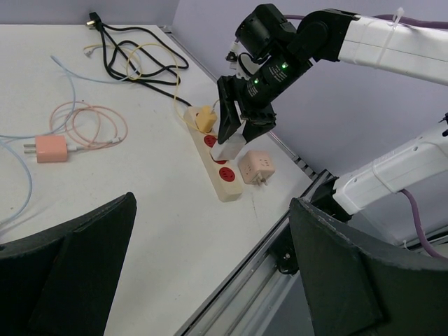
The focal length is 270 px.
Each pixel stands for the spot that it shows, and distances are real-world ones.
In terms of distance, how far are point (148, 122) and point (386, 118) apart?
1.874 ft

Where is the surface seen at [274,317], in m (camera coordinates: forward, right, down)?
(0.462, 0.087, 0.251)

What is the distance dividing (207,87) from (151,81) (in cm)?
17.6

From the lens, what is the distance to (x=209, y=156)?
1.943 feet

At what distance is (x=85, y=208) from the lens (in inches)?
16.98

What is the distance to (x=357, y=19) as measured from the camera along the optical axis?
34.6 centimetres

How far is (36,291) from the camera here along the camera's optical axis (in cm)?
7.1

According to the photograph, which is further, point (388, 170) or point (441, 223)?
point (441, 223)

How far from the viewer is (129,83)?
2.145ft

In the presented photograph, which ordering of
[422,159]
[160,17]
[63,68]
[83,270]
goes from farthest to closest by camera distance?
[160,17] → [63,68] → [422,159] → [83,270]

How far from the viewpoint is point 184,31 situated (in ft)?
3.04

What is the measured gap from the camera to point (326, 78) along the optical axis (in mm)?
714

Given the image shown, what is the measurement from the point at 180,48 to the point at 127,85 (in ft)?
1.06

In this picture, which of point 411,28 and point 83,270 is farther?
point 411,28

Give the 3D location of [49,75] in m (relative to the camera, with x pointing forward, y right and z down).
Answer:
(0.556, -0.356, -0.194)

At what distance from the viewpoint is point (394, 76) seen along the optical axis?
2.046ft

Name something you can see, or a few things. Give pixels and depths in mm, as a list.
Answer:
- cream power strip (228,190): 555 mm

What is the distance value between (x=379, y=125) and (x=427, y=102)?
4.20 inches
